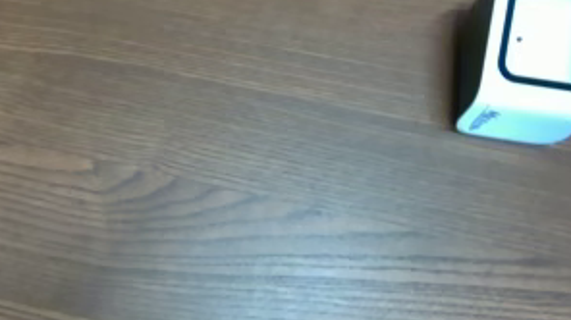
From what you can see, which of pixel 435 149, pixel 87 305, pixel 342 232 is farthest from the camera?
pixel 435 149

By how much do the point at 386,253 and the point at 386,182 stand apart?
58 mm

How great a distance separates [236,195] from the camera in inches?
20.04

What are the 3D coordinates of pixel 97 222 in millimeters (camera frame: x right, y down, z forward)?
(-149, 50, 481)

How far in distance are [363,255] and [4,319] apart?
0.283 m

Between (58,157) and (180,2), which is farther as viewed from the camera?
(180,2)

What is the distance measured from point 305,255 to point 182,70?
0.185m

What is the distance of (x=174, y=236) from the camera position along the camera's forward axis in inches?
19.31

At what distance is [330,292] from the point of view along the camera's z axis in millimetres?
502

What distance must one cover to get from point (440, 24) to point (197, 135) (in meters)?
0.241

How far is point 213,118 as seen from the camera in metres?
0.524

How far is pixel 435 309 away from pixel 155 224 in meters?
0.226

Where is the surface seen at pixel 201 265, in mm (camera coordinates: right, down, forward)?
(-67, 82, 488)

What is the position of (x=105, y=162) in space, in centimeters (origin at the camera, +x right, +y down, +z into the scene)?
(-14.7, 0.3, 49.6)

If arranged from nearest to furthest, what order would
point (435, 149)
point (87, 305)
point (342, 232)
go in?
1. point (87, 305)
2. point (342, 232)
3. point (435, 149)

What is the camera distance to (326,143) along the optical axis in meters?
0.536

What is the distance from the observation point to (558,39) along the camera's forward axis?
0.511 m

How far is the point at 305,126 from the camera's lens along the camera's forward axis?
53.6cm

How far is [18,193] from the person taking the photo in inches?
18.71

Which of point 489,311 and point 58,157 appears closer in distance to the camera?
point 58,157

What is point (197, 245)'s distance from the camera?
49.2cm

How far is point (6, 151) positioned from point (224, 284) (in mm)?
207

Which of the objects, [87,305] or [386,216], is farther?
[386,216]
